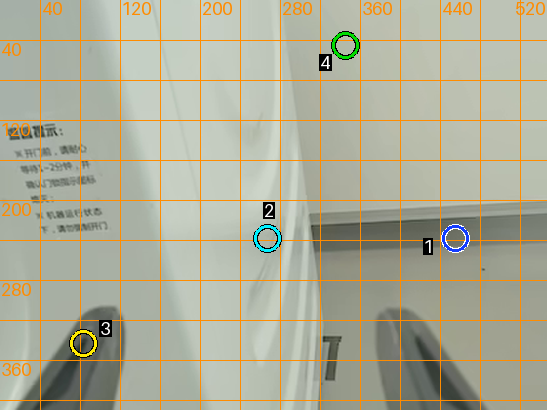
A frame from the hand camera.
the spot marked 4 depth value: 85.4 cm
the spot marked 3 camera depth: 9.6 cm
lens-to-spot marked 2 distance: 48.7 cm
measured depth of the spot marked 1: 102.7 cm
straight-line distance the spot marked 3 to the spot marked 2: 39.2 cm
